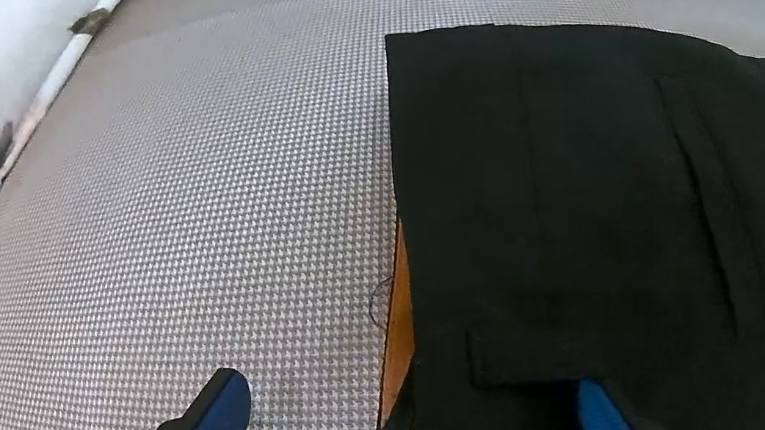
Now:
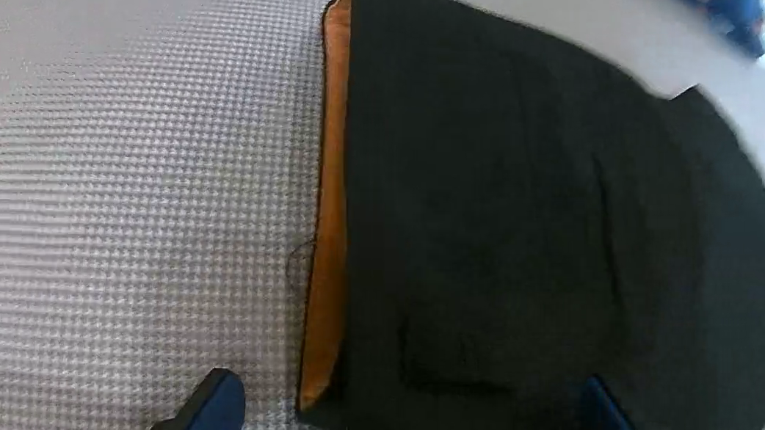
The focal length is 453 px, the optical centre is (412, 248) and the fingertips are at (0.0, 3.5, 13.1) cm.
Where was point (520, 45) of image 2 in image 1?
[581, 48]
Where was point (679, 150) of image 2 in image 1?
out of view
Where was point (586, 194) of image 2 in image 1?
[672, 177]
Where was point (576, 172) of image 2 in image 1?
[658, 157]
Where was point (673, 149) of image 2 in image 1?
out of view
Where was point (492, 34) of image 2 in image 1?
[544, 45]
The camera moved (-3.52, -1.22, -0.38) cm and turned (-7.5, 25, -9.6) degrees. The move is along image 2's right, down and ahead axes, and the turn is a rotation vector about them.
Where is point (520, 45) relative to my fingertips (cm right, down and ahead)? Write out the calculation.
Match in image 1: (581, 48)
Lens distortion: too large to triangulate
Estimated depth ≈ 18.2 cm
Right of the camera ≈ 4.8 cm
Down from the camera ≈ -9.0 cm
Offset = (right, down, depth) − fingertips = (4.8, -9.0, 18.2) − (0.0, 3.5, 13.1) = (4.8, -12.5, 5.1) cm
Is that point where the fingertips would close? no
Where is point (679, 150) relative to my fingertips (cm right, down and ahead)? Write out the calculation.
Match in image 1: out of view, so can't triangulate
Estimated depth ≈ 21.8 cm
Right of the camera ≈ 15.0 cm
Down from the camera ≈ -5.6 cm
Offset = (right, down, depth) − fingertips = (15.0, -5.6, 21.8) − (0.0, 3.5, 13.1) = (15.0, -9.1, 8.7) cm
Is that point where the fingertips would close? no
